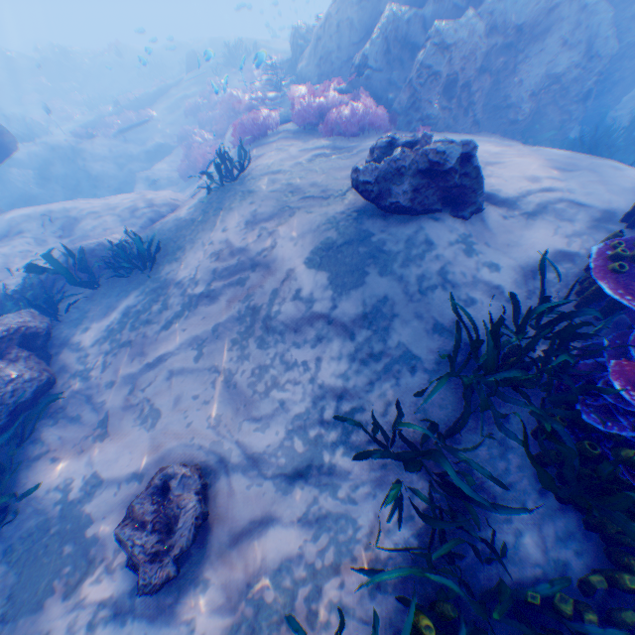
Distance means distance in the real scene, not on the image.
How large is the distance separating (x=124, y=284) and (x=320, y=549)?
6.52 metres

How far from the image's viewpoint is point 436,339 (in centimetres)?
438

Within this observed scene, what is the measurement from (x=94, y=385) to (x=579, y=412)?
6864 mm

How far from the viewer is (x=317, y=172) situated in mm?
6676

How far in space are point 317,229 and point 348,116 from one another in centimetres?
494

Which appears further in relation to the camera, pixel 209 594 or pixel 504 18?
pixel 504 18

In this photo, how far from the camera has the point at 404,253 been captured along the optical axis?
15.8 ft

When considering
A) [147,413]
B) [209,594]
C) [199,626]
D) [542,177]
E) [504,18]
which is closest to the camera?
[199,626]

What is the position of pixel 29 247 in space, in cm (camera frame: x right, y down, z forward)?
(-823, -200, 906)

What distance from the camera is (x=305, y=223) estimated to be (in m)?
5.55

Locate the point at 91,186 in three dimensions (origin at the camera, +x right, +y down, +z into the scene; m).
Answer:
(-13.12, -7.64, 18.45)

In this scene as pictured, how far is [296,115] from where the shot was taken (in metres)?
9.08

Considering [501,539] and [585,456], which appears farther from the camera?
[501,539]

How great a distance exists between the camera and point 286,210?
233 inches

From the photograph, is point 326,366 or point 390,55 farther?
point 390,55

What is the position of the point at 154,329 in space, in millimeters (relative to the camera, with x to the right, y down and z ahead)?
(-2948, 224, 5734)

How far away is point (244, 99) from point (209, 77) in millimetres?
12185

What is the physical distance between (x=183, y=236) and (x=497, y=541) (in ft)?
25.0

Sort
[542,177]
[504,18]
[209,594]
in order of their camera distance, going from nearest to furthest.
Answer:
[209,594]
[542,177]
[504,18]

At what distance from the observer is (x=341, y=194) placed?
580cm

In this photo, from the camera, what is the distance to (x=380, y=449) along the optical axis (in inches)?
144

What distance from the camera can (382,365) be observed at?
433 centimetres

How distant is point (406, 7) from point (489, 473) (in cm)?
1201
